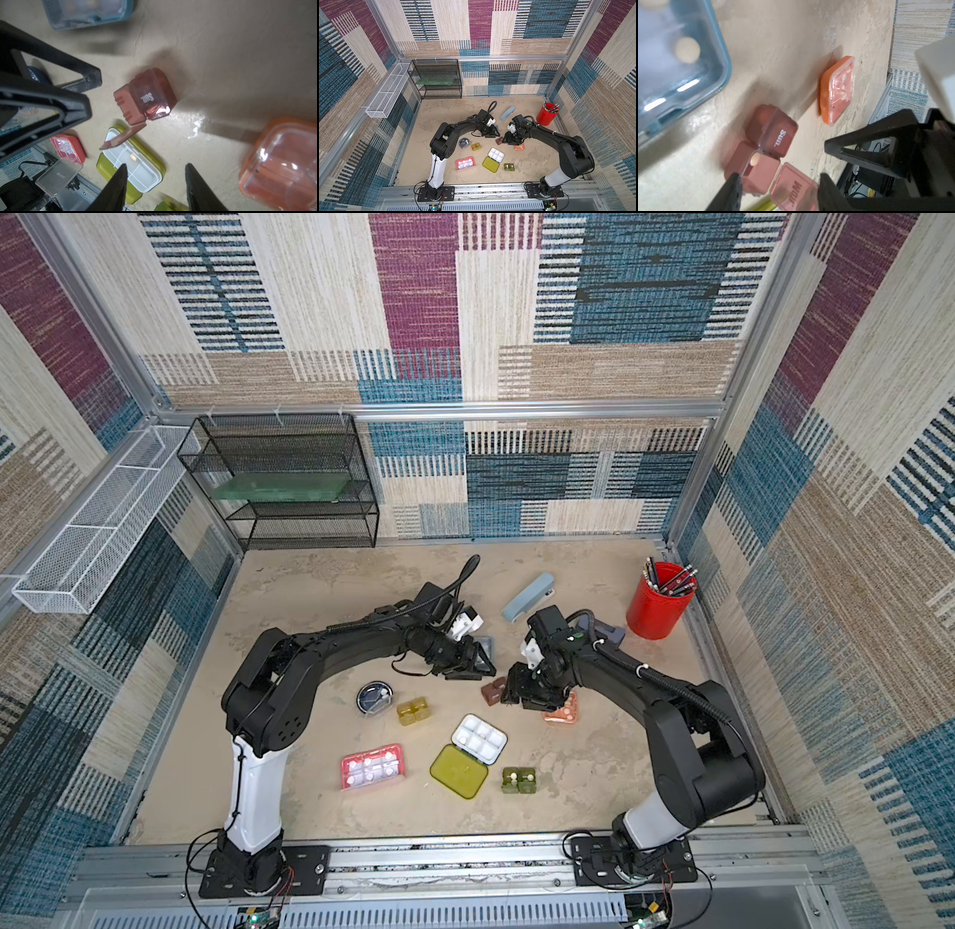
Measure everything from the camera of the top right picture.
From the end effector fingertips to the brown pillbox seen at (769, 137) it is 3 centimeters.
